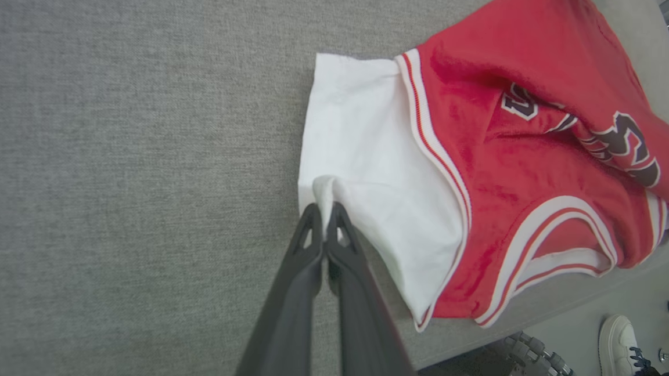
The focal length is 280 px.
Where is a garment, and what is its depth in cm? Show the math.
Pixel: (520, 111)
Edges: (446, 29), (531, 285)
Size in the image = sqrt((531 - 446)**2 + (285 - 29)**2) = 270 px
Physical size ~ 18.8 cm
Distance = focal length * physical size / size in the image = 280 * 18.8 / 270 = 19.5 cm
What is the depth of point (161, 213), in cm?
12.4
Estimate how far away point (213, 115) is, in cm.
13.3
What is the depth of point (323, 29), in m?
0.155
